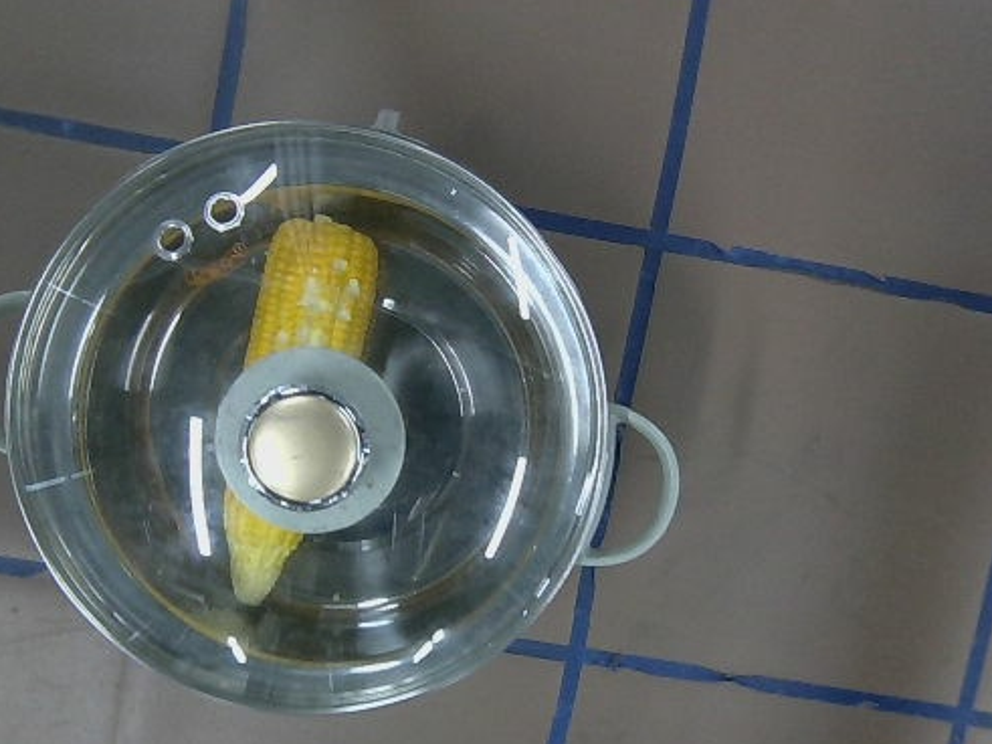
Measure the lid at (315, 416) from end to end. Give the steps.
Physical size ≈ 24.3 cm
Opposite edges: (9, 416), (605, 416)
Size in pixels = 605 - 9 = 596 px
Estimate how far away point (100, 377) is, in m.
0.394
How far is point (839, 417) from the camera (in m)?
0.532
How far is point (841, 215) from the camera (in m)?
0.519
